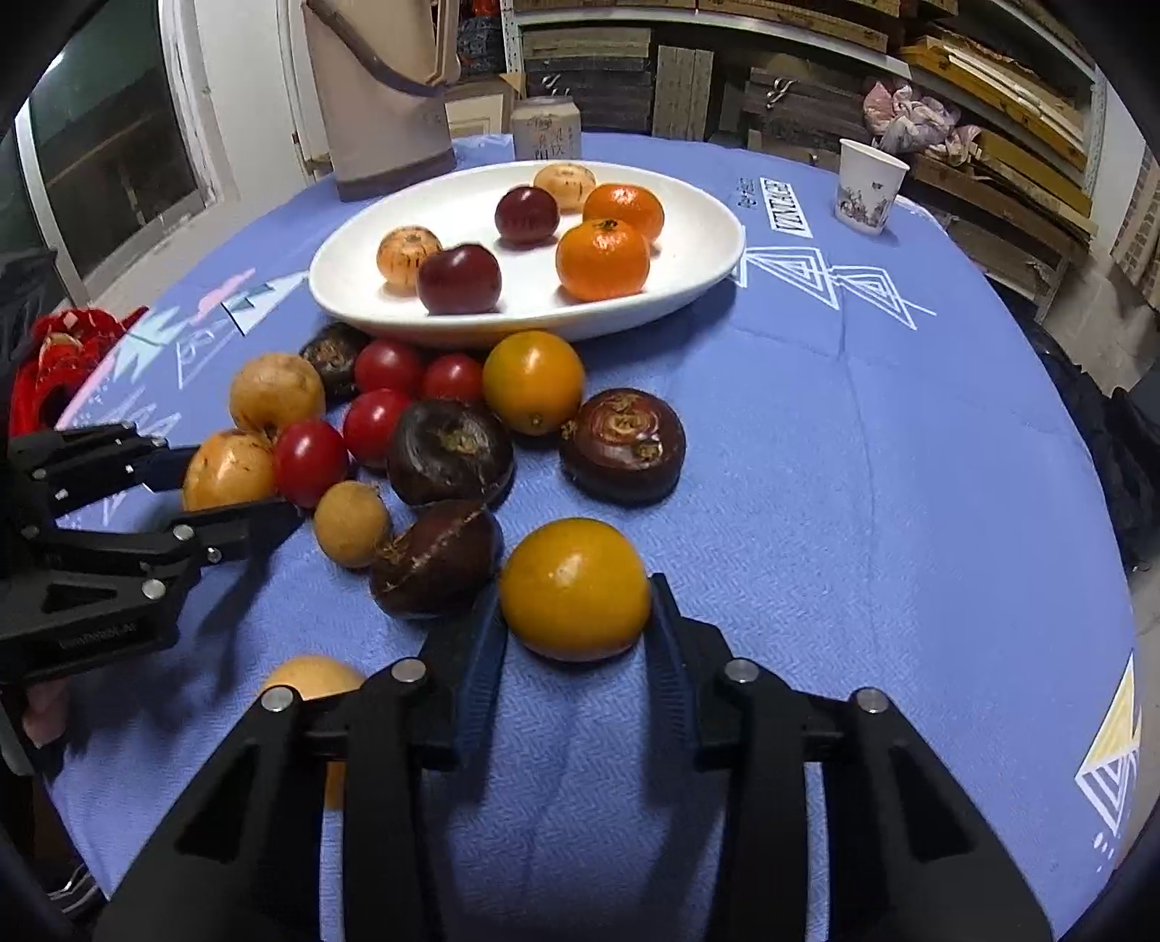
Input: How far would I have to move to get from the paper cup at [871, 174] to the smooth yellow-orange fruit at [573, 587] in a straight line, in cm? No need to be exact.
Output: 43 centimetres.
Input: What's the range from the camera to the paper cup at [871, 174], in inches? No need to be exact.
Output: 10 inches.
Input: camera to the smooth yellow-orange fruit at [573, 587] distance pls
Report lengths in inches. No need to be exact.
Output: 4 inches.
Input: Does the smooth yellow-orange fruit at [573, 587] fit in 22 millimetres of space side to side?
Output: No.
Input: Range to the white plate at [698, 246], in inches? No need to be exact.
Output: 9 inches.
